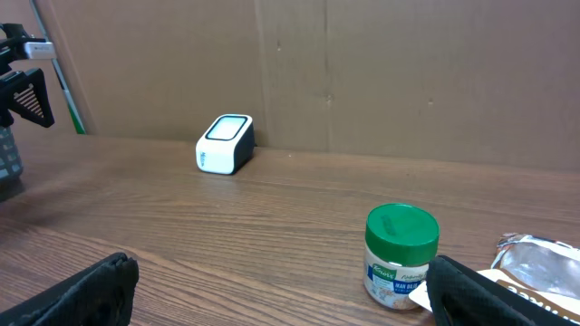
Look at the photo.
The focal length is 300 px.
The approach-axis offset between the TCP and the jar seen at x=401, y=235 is 5.5 inches.
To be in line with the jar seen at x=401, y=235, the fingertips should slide 4.0 inches right.
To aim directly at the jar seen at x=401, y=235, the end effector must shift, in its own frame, down.
